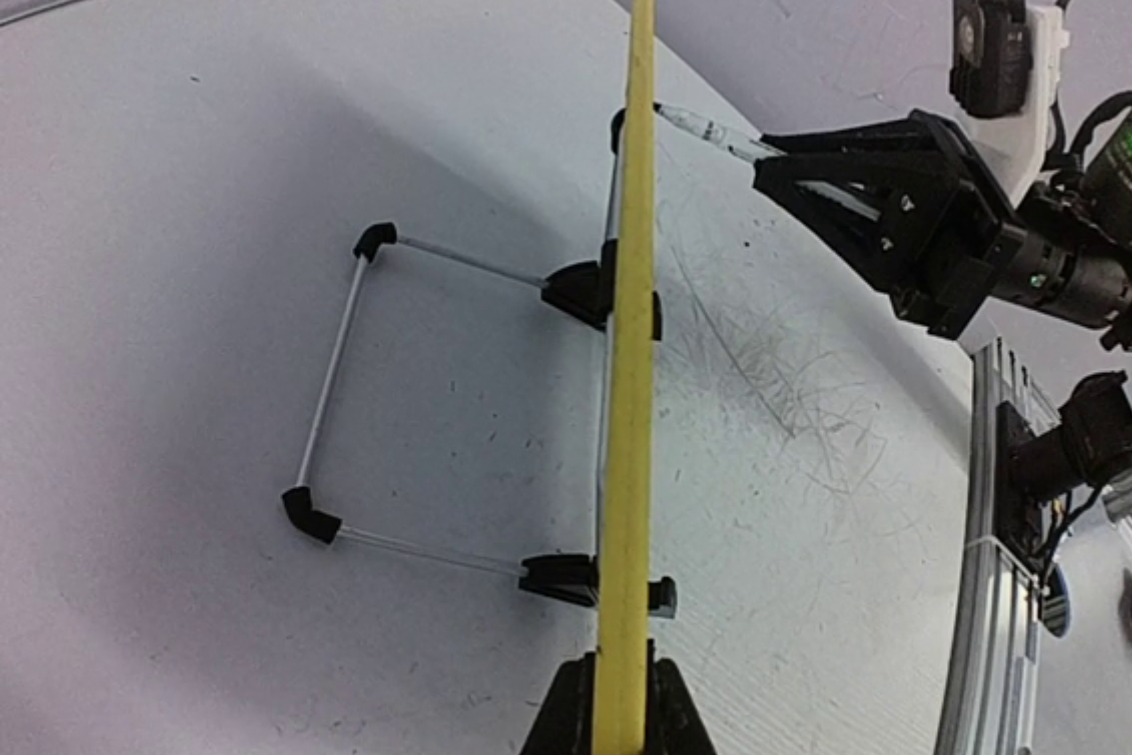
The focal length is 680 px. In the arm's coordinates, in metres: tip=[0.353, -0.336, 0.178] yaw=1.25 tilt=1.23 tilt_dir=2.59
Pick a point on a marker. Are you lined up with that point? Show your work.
Marker: pixel (742, 139)
Where the gripper would land, going straight down: (365, 745)
Offset right in the picture ≈ 0.070 m
Offset up in the picture ≈ 0.224 m
Picture right, in the arm's axes = (cos(yaw), sin(yaw)) = (cos(1.25), sin(1.25)) = (0.315, 0.949)
Picture up, in the arm's axes = (-sin(yaw), cos(yaw)) = (-0.949, 0.315)
Move = offset right · picture right + offset up · picture up = 0.070 · (0.315, 0.949) + 0.224 · (-0.949, 0.315) = (-0.191, 0.137) m
Goal = tip + move = (0.353, -0.336) + (-0.191, 0.137) = (0.162, -0.199) m
Distance to move = √((-0.191)² + 0.137²) = 0.235 m
Lined up (within 0.02 m)? 0.235 ≥ 0.02, so no
